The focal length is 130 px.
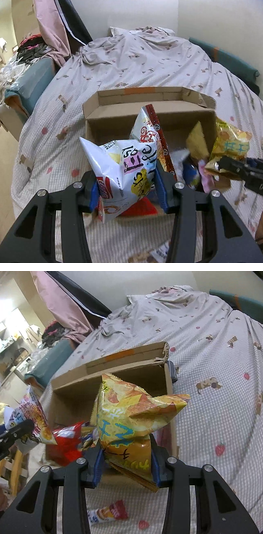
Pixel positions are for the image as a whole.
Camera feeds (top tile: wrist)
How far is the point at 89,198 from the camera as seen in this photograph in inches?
2.63

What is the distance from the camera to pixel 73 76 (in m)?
0.562

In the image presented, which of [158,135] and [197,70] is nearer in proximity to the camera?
[158,135]

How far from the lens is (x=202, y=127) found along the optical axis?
0.291m

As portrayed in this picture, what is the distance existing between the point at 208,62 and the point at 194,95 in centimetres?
69.7

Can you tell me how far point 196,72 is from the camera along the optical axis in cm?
62.4

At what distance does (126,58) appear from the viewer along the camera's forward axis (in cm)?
79.6

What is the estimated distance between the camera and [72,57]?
2.640ft

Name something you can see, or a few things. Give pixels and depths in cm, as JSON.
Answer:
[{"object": "crumpled blanket", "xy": [143, 43], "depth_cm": 93.3}, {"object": "open cardboard box", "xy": [174, 125], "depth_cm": 29.9}, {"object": "white snack bag", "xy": [121, 165], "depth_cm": 9.1}]

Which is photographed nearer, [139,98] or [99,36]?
[139,98]

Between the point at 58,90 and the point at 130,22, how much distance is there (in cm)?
128.9

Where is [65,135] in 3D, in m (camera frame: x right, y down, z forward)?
(-0.199, 0.013, 0.349)

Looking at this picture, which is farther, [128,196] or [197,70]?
[197,70]

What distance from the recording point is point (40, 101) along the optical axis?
0.372 m

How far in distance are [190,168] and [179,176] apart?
5.4cm

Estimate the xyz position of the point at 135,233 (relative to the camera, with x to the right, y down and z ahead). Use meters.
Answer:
(0.010, 0.216, 0.202)

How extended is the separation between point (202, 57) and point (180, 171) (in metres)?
0.998

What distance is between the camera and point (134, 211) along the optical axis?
0.581 feet
